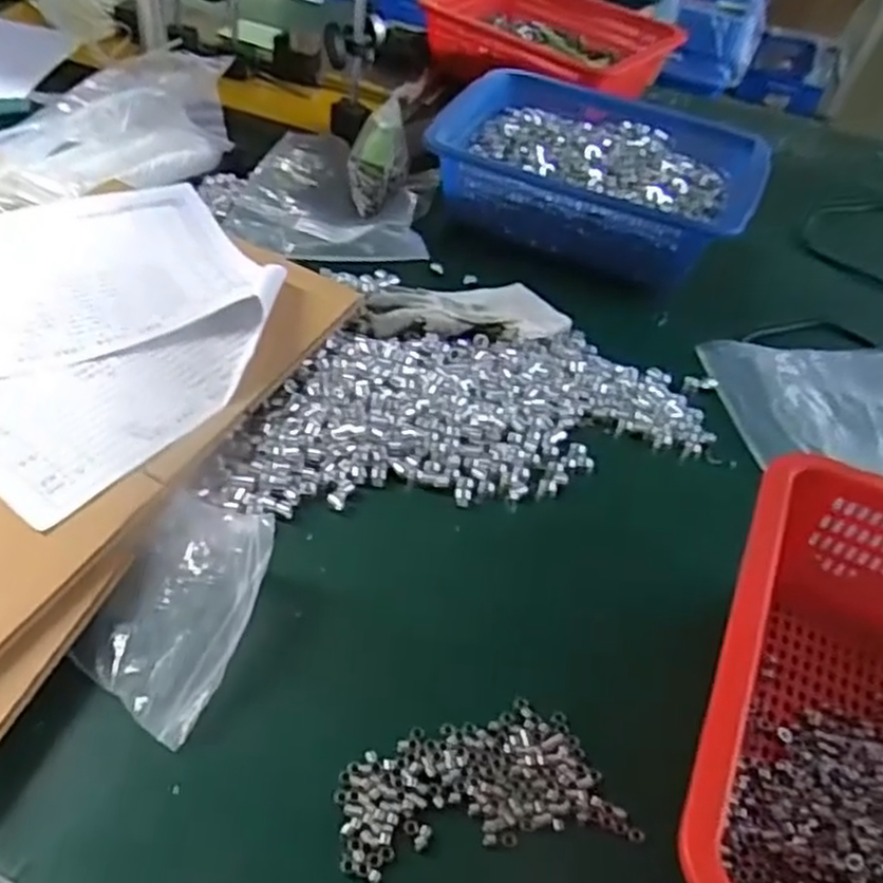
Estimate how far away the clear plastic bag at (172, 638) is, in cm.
47.8
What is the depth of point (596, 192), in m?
0.811
